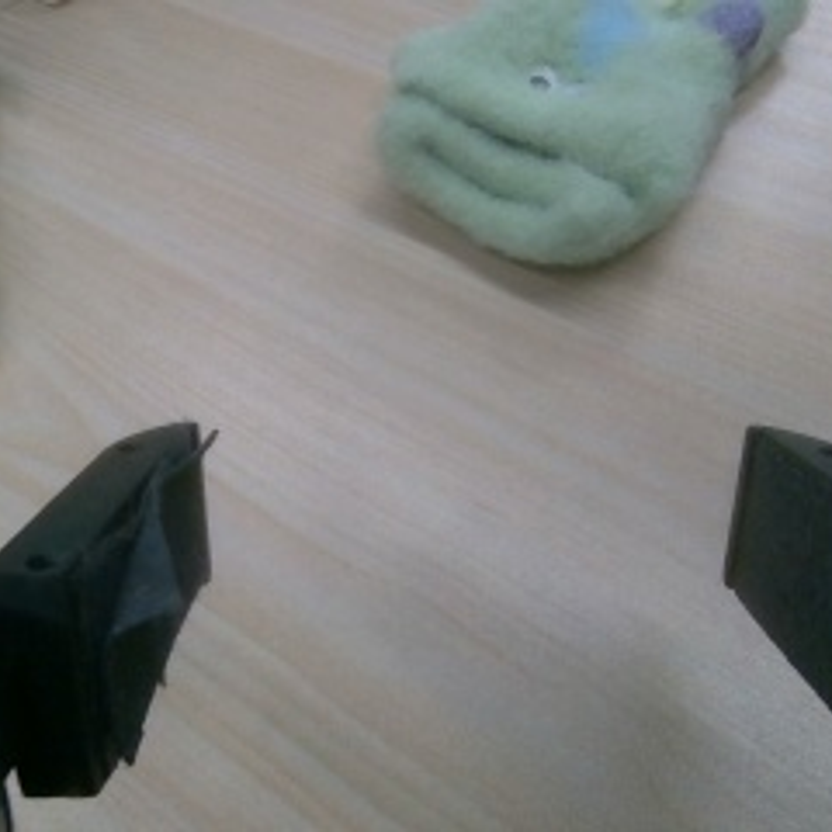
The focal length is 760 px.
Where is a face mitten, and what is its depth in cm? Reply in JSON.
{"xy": [559, 102], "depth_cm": 16.1}
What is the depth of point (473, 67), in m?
0.17
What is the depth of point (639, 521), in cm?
13.5
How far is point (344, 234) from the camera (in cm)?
17.8
